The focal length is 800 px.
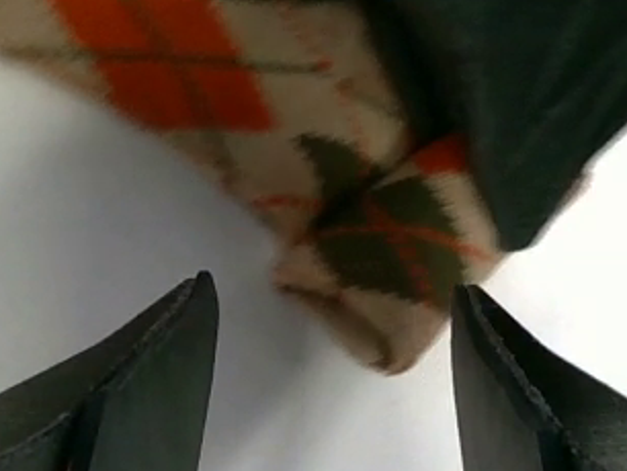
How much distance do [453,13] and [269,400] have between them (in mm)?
101

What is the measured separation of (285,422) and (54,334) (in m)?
0.057

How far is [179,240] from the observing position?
0.182 meters

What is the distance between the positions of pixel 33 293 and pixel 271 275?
0.175 feet

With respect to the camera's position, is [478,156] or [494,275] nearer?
[478,156]

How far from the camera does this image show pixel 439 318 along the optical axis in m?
0.183

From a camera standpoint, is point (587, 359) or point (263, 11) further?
point (587, 359)

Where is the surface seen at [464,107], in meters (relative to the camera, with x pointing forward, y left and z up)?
(0.158, -0.030, 0.026)

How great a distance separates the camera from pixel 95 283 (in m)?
0.173

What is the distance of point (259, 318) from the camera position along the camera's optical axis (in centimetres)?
19.0

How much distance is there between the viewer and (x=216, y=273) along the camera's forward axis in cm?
18.6

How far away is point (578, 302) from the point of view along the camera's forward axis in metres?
0.242

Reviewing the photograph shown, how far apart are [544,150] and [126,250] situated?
0.306 feet

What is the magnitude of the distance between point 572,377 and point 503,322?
0.078 ft

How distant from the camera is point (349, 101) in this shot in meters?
0.200

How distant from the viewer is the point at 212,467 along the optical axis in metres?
0.182

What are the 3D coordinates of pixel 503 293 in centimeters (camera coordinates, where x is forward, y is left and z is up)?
(22.7, -5.4, -1.7)

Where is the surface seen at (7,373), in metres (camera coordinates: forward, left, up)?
(0.163, 0.060, -0.027)

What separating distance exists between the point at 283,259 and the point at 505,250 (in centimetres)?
5.3

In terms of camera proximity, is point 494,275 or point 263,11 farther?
point 494,275

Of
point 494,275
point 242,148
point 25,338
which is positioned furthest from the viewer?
point 494,275

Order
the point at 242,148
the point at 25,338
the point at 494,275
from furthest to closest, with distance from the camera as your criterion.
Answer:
1. the point at 494,275
2. the point at 242,148
3. the point at 25,338

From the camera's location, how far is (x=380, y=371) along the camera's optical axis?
0.201m
